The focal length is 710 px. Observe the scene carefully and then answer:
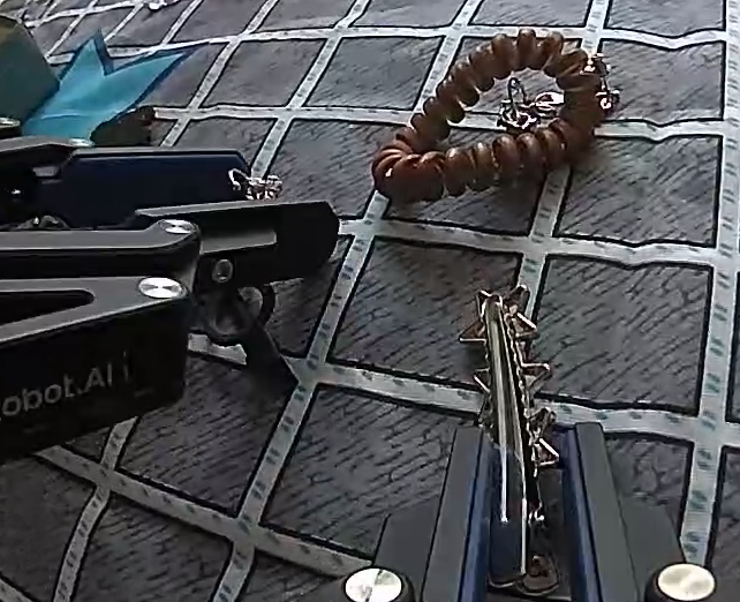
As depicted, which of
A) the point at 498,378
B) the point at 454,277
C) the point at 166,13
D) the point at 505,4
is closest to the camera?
the point at 498,378

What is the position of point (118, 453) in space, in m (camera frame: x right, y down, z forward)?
(-0.062, 0.036, 0.162)

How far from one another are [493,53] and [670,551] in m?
0.129

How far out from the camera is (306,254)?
0.533ft

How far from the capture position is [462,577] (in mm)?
85

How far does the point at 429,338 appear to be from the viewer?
0.499 feet

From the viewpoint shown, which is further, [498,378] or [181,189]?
[181,189]

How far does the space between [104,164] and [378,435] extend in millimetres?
87

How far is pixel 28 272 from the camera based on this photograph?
0.345ft

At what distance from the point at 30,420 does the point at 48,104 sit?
0.767 feet

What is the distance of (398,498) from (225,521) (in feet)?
0.127

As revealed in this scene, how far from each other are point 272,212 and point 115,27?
0.677ft

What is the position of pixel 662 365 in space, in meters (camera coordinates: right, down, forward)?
(0.057, 0.013, 0.130)

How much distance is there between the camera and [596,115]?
165 millimetres

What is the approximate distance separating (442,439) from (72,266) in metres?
0.076

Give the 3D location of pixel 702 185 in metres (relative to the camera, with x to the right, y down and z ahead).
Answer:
(0.076, -0.027, 0.149)

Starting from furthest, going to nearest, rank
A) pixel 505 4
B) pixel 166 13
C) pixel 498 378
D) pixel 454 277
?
pixel 166 13
pixel 505 4
pixel 454 277
pixel 498 378

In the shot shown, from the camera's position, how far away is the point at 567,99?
0.167m

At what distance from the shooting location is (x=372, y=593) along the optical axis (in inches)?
3.23

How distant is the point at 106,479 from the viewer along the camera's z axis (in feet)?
0.523

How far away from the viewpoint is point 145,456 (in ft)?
0.520

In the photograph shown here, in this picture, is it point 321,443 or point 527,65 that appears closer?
point 321,443
